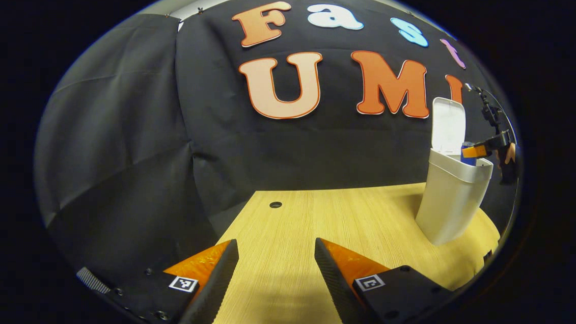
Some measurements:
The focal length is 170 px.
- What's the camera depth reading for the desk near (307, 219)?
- About 55.2 cm
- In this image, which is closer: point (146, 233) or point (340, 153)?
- Point (146, 233)
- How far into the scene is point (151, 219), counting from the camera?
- About 34.5 cm
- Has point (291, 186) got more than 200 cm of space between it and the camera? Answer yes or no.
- No
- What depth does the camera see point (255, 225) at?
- About 53.1 cm
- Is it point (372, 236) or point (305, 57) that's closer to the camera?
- Point (372, 236)
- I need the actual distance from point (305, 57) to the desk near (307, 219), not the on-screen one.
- About 72.0 cm
